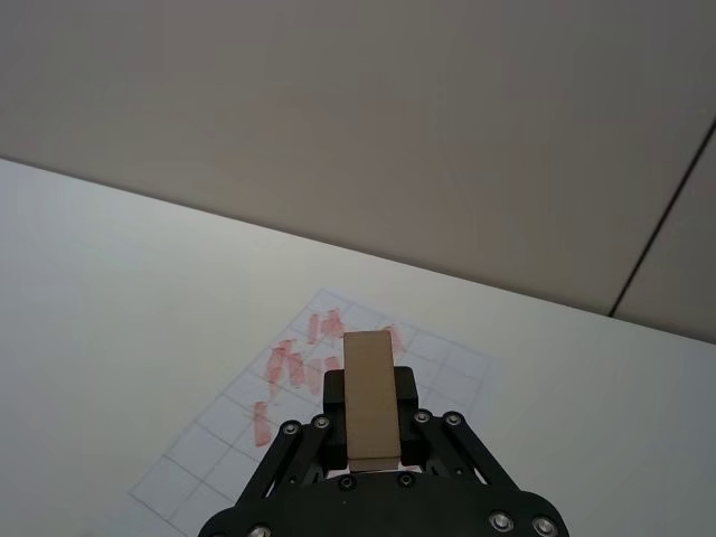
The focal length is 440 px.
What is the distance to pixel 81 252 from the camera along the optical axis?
519mm

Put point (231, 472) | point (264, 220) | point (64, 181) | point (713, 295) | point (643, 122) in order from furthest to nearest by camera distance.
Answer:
point (64, 181) > point (264, 220) > point (713, 295) > point (643, 122) > point (231, 472)

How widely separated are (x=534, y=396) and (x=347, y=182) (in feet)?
0.956

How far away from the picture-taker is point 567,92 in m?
0.370

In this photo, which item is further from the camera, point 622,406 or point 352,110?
point 352,110

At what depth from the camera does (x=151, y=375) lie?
1.286ft

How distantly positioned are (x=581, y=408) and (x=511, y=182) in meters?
0.218

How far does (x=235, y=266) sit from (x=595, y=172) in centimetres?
38.5

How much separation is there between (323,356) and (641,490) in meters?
0.276

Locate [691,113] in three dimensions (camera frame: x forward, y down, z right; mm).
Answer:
(347, -124, 267)

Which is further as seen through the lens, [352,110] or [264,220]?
[264,220]

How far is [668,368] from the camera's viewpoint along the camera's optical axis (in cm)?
42.2

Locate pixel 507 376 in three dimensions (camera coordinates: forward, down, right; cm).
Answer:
(40.9, 10.0, 14.1)

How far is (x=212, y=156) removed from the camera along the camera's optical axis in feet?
1.799

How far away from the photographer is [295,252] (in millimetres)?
538

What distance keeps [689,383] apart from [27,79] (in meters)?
0.857

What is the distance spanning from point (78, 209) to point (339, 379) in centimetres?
57.4

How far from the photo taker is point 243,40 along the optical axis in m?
0.450

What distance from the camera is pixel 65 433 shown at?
1.138ft

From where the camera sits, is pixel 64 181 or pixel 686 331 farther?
pixel 64 181

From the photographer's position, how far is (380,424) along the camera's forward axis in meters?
0.150

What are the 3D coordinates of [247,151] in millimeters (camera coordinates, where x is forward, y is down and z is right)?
(525, -140, -128)

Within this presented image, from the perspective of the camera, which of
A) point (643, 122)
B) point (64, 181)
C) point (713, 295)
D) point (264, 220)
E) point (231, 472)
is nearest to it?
point (231, 472)
